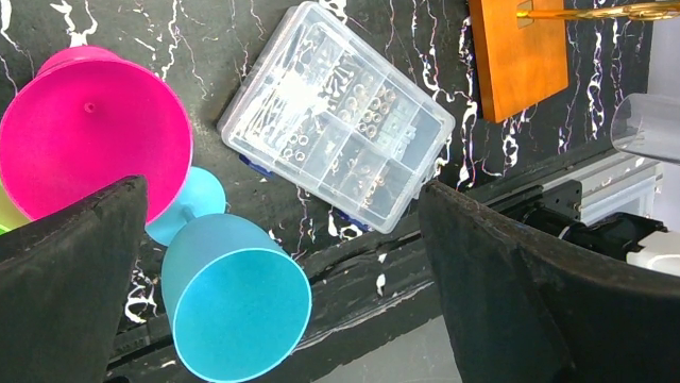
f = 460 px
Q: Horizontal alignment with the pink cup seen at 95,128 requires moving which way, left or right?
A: left
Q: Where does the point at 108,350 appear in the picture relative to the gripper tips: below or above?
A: below
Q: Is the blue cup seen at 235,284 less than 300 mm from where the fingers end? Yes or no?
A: yes
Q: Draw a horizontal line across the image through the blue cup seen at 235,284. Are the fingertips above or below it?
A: above
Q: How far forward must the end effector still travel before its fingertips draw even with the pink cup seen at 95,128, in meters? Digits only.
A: 0.106
